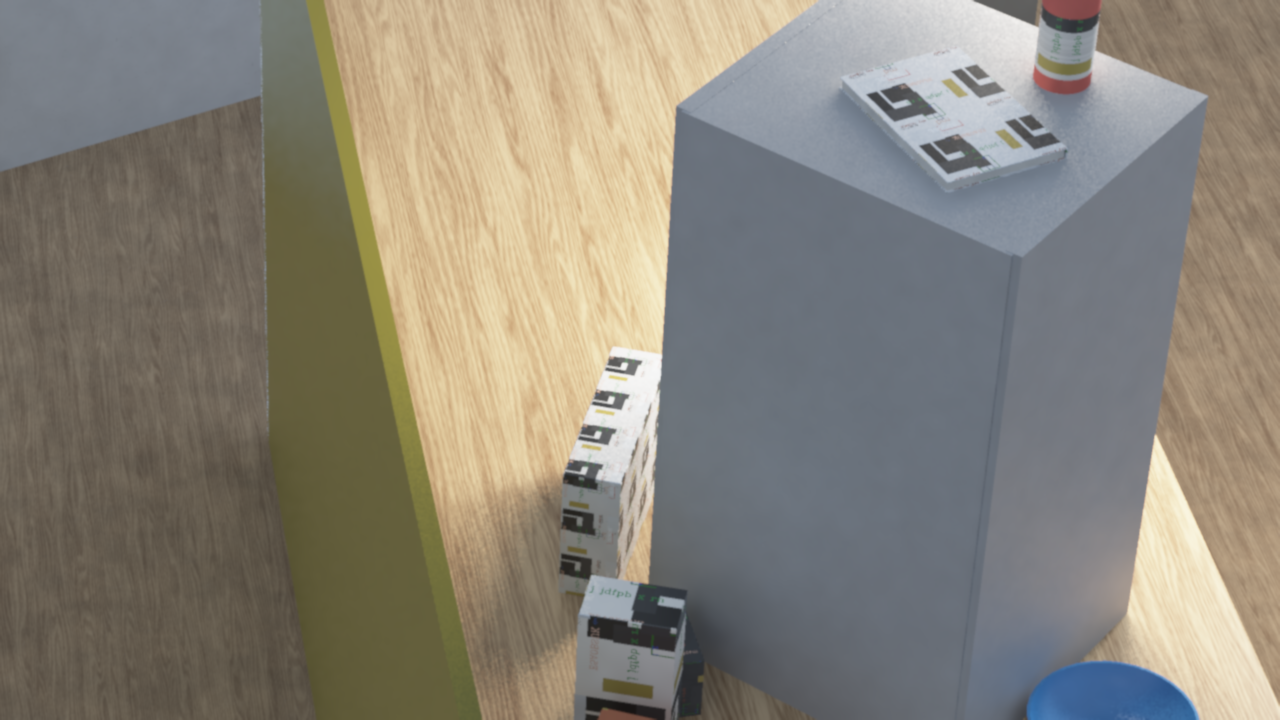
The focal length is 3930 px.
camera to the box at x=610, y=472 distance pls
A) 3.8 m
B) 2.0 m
A
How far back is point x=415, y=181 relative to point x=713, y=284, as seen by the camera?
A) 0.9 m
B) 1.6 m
A
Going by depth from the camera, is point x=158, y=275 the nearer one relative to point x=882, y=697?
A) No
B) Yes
A
